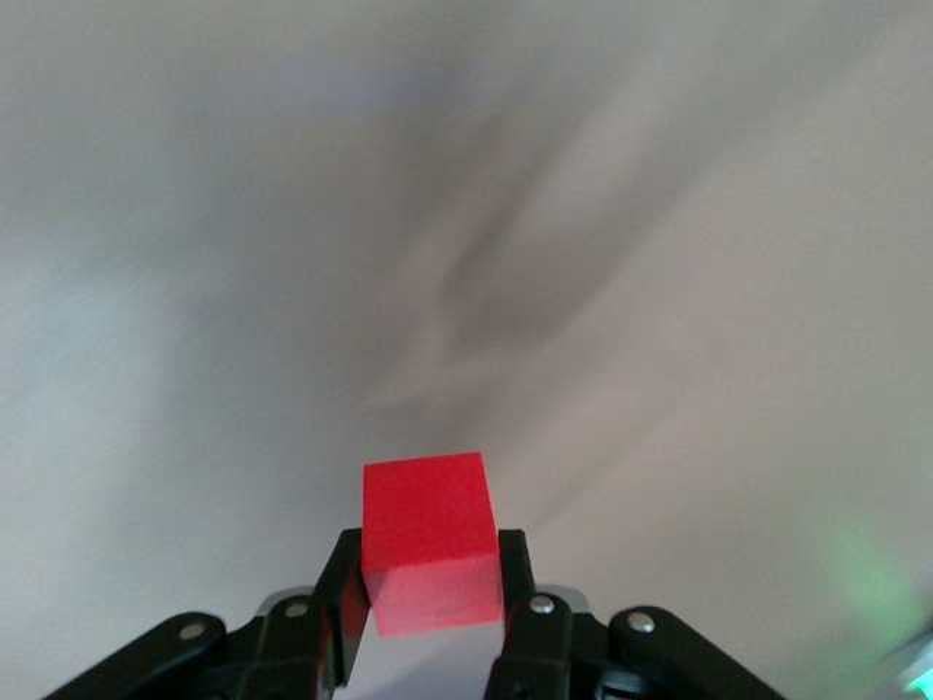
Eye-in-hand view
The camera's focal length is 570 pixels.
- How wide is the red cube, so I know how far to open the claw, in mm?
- 35 millimetres
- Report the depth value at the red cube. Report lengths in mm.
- 147 millimetres
